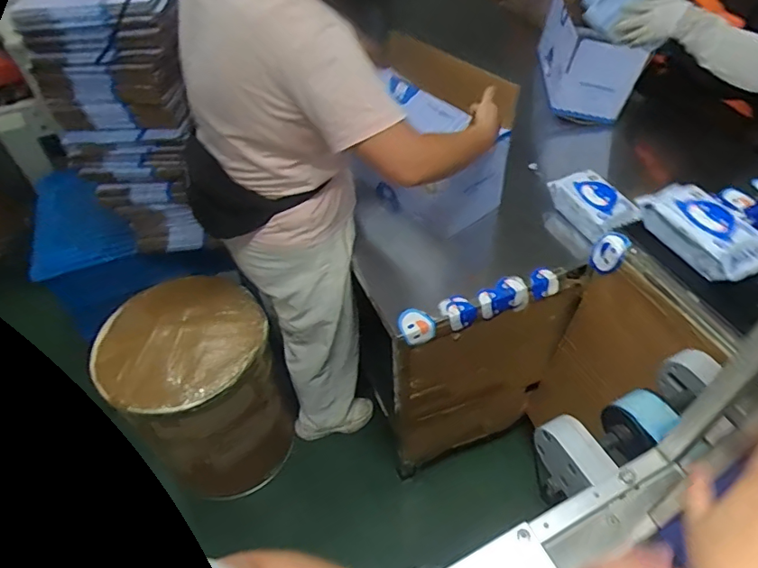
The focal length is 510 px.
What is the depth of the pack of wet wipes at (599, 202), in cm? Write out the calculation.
Edge pixels: (547, 183), (640, 217)
True size ≈ 22.6 cm
Size in the image = sqrt((640 - 547)^2 + (217 - 183)^2) = 99 px
Distance = focal length * true size / size in the image = 510 * 22.6 / 99 = 116.4 cm
